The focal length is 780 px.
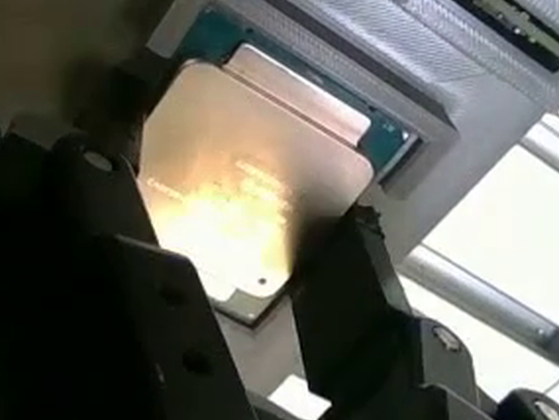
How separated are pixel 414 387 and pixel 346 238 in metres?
0.040

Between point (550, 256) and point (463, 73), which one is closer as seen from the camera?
point (463, 73)

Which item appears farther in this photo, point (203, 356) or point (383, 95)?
point (383, 95)

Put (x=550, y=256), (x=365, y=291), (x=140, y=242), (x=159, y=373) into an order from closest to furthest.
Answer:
(x=159, y=373) < (x=140, y=242) < (x=365, y=291) < (x=550, y=256)

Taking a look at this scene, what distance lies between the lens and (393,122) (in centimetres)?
14.4

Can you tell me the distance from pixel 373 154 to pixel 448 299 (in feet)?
0.193

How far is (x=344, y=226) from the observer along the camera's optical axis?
0.149 metres

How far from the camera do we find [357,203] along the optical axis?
0.500 ft

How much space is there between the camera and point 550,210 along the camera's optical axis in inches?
7.07

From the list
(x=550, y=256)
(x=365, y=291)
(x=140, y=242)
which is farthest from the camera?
(x=550, y=256)

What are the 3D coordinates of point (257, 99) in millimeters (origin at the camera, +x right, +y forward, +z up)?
(-4, 135, 19)

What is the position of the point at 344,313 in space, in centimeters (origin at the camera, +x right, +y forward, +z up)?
(1.1, 14.2, -1.9)

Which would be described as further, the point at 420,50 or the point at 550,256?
the point at 550,256

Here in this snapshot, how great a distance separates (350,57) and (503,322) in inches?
3.54

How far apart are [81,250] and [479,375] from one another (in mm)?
138

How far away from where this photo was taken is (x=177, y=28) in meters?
0.129

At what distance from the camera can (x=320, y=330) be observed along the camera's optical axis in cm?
14.6

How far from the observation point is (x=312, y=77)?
0.451 feet

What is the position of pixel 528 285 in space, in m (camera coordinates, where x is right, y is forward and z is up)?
(0.058, 0.190, -0.018)

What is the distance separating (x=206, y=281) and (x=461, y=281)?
6.7cm

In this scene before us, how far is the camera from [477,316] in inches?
7.65

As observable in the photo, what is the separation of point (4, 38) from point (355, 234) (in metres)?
0.074

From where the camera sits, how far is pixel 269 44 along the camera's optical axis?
0.135 metres
